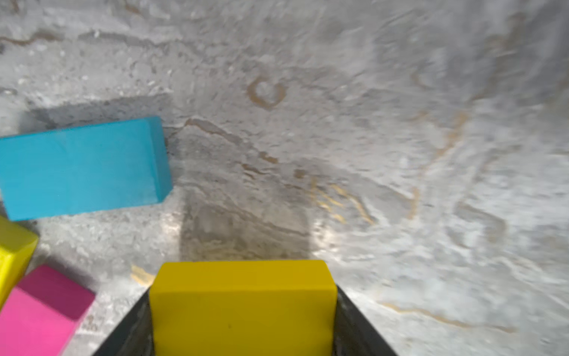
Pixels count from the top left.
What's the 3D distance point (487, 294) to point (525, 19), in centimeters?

11.0 cm.

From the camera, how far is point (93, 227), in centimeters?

10.0 cm.

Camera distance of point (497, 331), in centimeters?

14.2 cm.

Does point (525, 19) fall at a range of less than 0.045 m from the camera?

Nope.

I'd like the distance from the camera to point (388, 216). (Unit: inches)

4.7 in.

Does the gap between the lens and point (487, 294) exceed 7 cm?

Yep.

